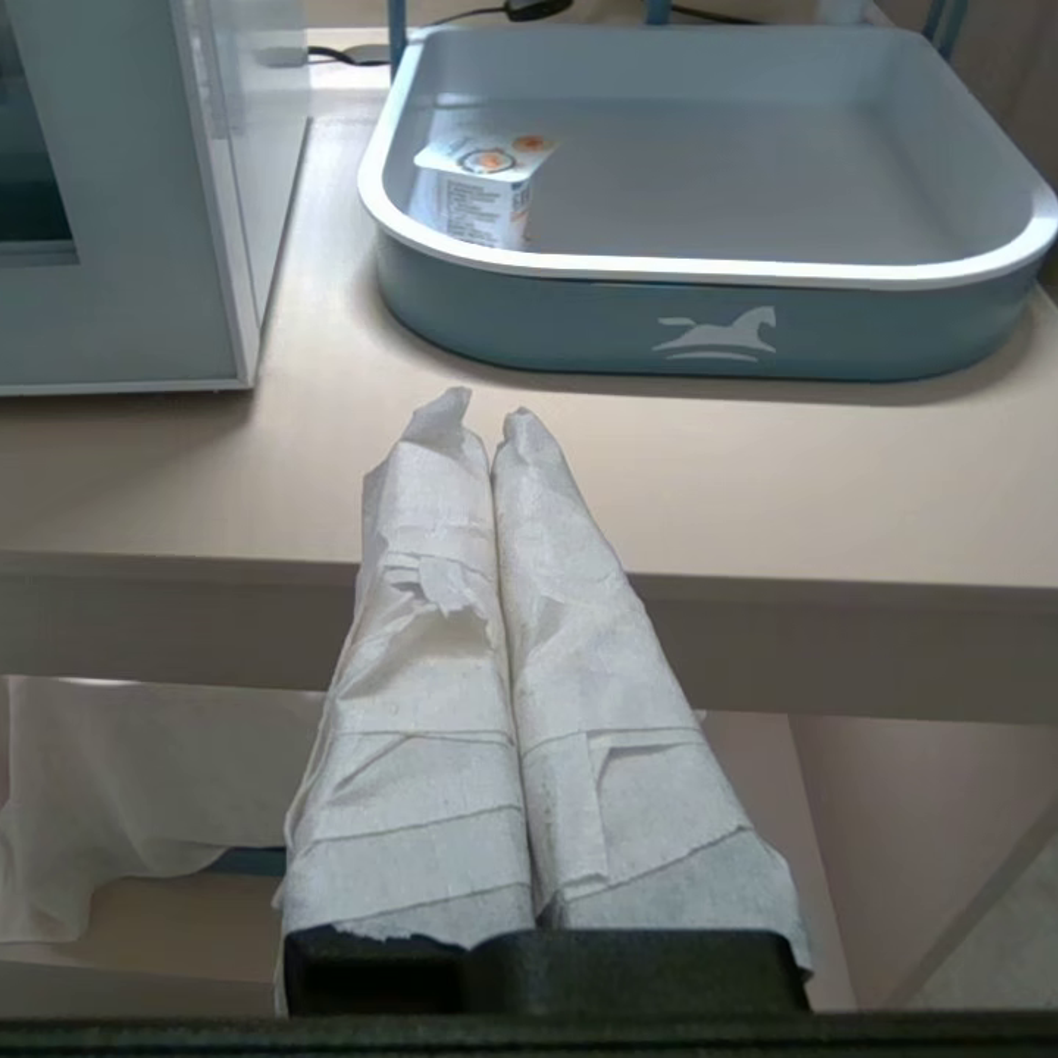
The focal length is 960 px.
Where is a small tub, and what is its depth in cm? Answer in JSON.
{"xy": [794, 215], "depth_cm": 58.2}
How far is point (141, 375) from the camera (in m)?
0.444
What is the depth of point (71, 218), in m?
0.394
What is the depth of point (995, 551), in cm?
37.8
